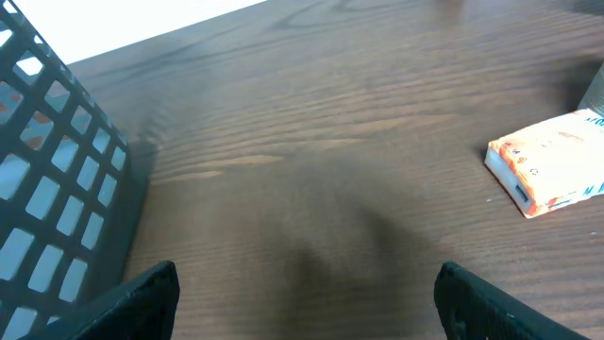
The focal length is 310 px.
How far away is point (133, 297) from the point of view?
7.6 centimetres

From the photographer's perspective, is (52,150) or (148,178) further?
(148,178)

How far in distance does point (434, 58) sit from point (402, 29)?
68 mm

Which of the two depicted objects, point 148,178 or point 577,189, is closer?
point 577,189

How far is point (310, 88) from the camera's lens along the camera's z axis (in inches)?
13.37

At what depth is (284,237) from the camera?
241 millimetres

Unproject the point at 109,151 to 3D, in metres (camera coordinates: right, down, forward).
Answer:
(-0.165, -0.016, 0.258)

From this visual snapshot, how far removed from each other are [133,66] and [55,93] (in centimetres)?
29.3

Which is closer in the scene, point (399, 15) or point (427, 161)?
point (427, 161)

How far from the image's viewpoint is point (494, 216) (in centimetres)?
20.9

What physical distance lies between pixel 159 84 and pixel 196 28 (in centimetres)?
13.8

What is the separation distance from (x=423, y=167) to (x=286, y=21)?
31.5 centimetres

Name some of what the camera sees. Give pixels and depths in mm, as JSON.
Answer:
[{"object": "grey basket", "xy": [47, 189], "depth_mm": 191}]

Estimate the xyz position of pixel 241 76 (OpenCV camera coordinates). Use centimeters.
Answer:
(-8.0, -12.0, 38.8)

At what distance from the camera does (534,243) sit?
19.3 cm

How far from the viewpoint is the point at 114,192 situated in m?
0.26

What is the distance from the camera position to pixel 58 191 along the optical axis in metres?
0.20

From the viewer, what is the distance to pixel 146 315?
0.268 ft
